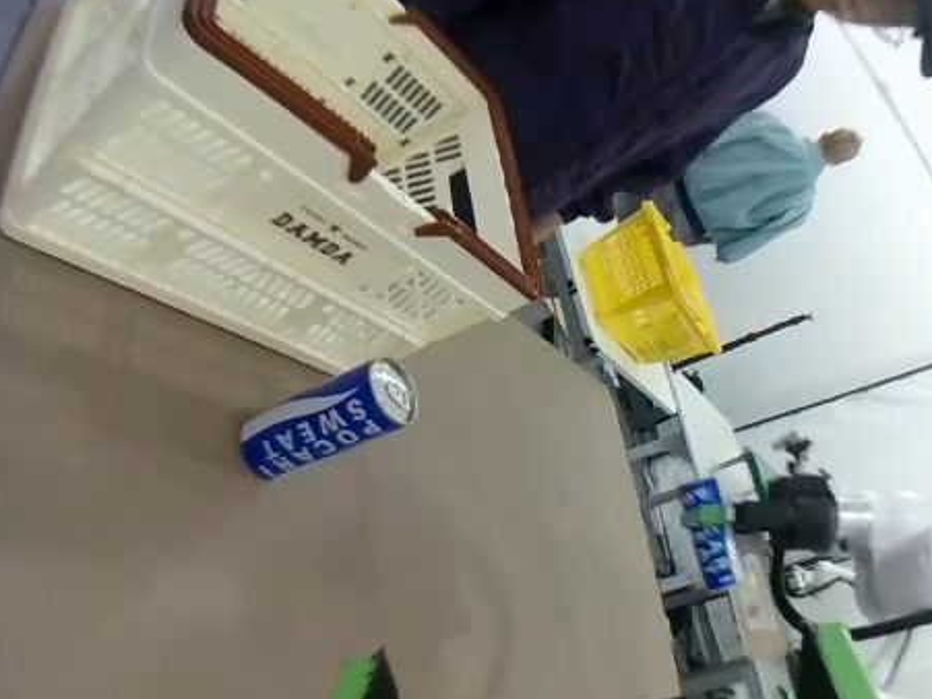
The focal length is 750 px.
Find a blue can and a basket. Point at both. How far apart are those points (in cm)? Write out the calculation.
Blue can: pixel (362, 404), depth ≈ 48.8 cm
Basket: pixel (211, 131), depth ≈ 35.4 cm
Gap across the image ≈ 15.6 cm
Depth gap = 48.8 - 35.4 = 13.4 cm
Total distance = √(gap across the image² + depth gap²) = √(15.6² + 13.4²) = 20.6 cm
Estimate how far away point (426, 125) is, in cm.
70.8
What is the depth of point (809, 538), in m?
0.851
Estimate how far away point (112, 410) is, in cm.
43.0
